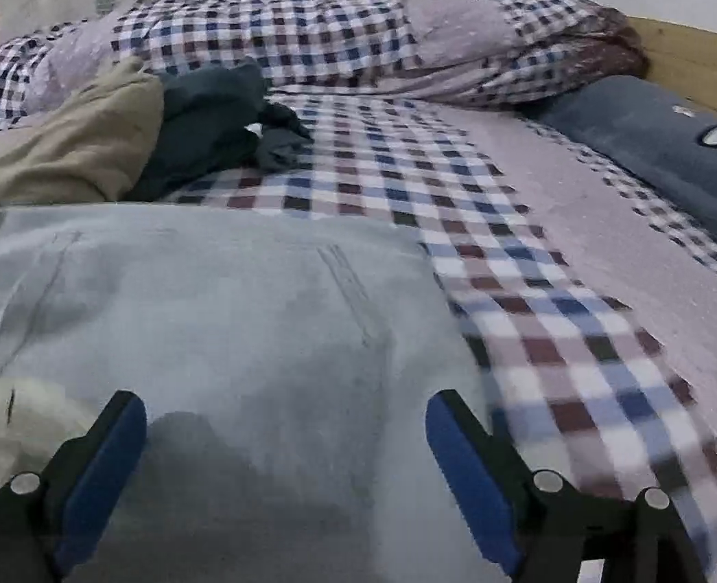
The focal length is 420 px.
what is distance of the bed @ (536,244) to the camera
15.2 in
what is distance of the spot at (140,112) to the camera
12.1 in
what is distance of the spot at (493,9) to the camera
30.9 in
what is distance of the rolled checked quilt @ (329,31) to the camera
29.9 in
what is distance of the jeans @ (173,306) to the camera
6.4 in
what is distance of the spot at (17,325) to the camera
5.3 in
